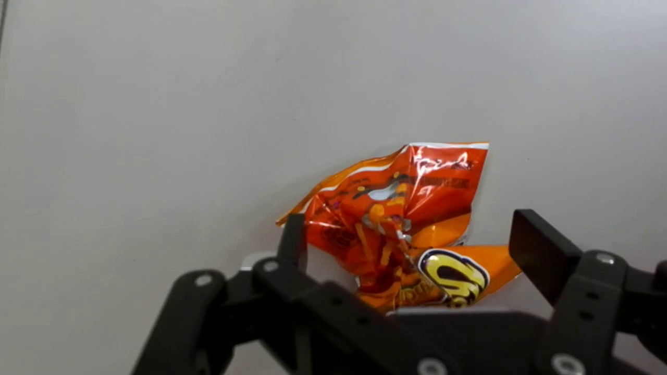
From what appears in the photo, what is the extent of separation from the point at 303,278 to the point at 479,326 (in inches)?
1.86

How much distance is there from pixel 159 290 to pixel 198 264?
32 millimetres

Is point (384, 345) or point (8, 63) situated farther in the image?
point (8, 63)

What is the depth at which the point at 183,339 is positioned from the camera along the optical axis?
0.086 metres

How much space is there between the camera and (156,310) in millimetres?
246

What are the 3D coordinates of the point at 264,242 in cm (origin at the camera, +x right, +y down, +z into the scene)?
(-4.4, 3.3, 23.4)

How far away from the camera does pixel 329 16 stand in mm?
199

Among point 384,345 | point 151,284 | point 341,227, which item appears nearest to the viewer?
point 384,345

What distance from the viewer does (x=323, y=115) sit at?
0.703ft

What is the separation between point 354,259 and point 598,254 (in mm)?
111

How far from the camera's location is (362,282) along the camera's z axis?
0.206m

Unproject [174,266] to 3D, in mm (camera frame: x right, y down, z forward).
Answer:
(-100, 48, 238)

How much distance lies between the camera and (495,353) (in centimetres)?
8.3

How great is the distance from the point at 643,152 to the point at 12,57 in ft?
1.169

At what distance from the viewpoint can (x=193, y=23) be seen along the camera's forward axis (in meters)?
0.198

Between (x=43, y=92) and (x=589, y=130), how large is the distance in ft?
1.001

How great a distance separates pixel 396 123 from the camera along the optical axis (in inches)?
8.54

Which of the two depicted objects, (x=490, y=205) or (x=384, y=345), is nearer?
(x=384, y=345)

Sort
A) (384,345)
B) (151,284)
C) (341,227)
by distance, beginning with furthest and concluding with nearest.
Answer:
(151,284), (341,227), (384,345)

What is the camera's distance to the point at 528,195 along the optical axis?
0.233 meters

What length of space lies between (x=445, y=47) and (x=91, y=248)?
9.36 inches

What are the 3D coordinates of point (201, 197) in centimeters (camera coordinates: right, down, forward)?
(-8.0, 0.5, 22.6)

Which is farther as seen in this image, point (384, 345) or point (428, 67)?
point (428, 67)
